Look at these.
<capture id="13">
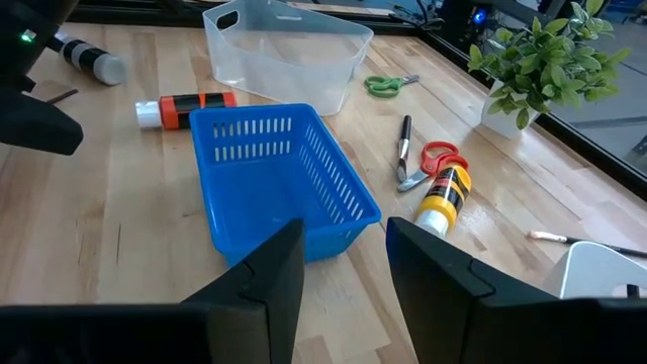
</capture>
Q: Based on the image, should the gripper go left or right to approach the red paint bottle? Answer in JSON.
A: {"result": "left"}
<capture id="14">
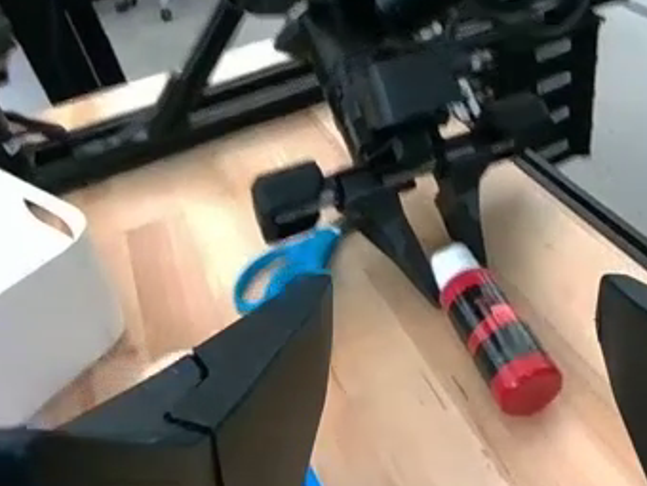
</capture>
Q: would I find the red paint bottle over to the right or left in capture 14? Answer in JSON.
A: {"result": "right"}
